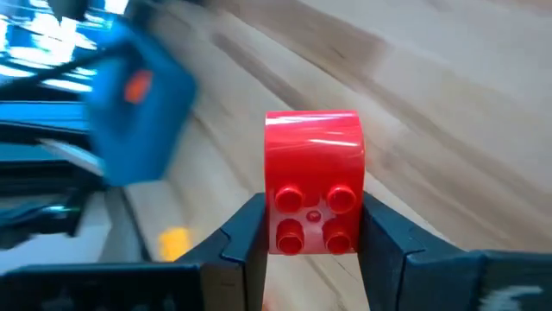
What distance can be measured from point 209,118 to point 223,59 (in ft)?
0.250

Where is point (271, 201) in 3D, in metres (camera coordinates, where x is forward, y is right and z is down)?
(0.090, -0.003, 0.015)

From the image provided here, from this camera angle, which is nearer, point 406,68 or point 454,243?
point 454,243

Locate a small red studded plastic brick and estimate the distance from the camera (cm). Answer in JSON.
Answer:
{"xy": [314, 180], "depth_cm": 8.6}

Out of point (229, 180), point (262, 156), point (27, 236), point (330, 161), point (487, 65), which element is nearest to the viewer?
point (330, 161)

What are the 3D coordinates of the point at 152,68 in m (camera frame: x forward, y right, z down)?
(0.327, -0.152, -0.102)

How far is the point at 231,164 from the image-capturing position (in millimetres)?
316

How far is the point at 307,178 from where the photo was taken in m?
0.086

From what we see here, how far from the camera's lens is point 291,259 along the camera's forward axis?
9.83 inches

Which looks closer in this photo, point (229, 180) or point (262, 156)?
point (262, 156)

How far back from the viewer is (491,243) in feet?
0.524

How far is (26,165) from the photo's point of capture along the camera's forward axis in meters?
2.320

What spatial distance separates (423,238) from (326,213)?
0.030 m

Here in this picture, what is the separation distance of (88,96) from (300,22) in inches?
17.84

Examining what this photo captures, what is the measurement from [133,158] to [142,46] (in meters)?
0.152

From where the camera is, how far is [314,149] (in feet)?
0.278

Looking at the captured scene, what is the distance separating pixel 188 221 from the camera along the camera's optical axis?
362mm

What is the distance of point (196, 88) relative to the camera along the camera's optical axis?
14.75 inches
